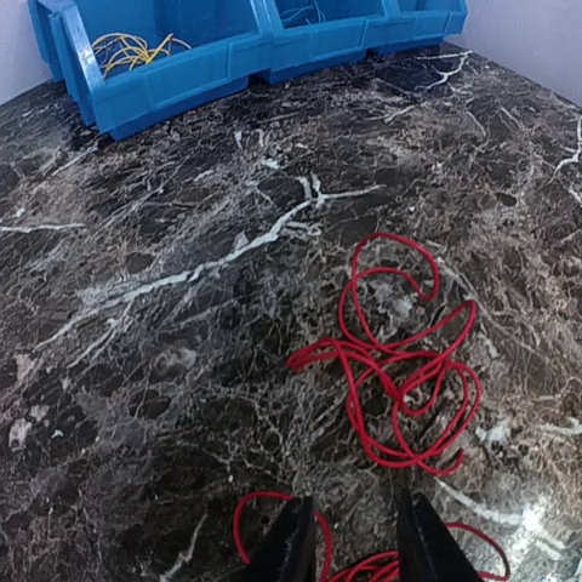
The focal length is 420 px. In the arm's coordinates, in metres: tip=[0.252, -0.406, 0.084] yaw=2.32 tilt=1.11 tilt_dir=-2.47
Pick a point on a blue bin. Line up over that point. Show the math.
Blue bin: at (278, 41)
Going straight down, the gripper lands at: (332, 538)
Error right in the picture ≈ -0.059 m
Error up in the picture ≈ 0.328 m
Picture right, in the arm's axes = (cos(yaw), sin(yaw)) = (cos(2.32), sin(2.32)) = (-0.681, 0.732)
Picture up, in the arm's axes = (-sin(yaw), cos(yaw)) = (-0.732, -0.681)
Move = error right * picture right + error up * picture up = -0.059 * (-0.681, 0.732) + 0.328 * (-0.732, -0.681) = (-0.200, -0.267) m
Target = tip + move = (0.252, -0.406) + (-0.200, -0.267) = (0.052, -0.673) m
Distance to move = sqrt((-0.200)^2 + (-0.267)^2) = 0.334 m
Lined up before moving (within 0.02 m)? 0.334 >= 0.02, so no
